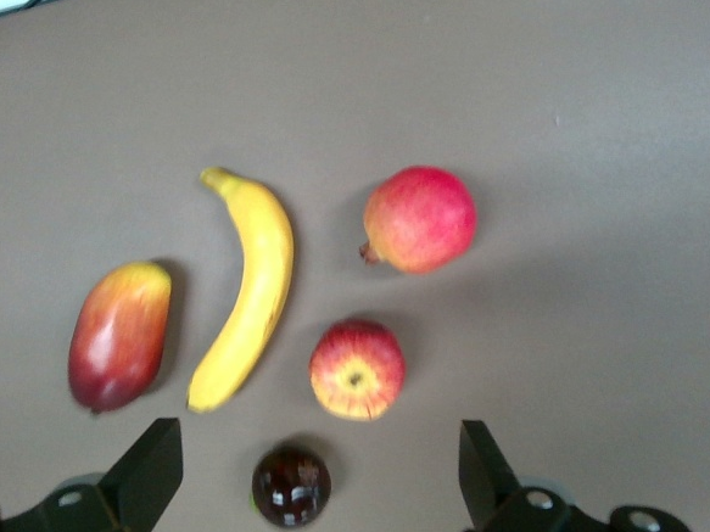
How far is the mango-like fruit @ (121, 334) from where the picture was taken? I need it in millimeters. Close to 338mm.
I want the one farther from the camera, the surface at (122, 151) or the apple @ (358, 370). It would be the surface at (122, 151).
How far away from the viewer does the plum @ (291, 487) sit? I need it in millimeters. Depth: 342mm.
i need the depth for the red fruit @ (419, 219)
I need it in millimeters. About 305mm.
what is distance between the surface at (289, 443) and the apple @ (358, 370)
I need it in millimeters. Around 119mm.
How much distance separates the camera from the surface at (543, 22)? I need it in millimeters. Around 363mm.
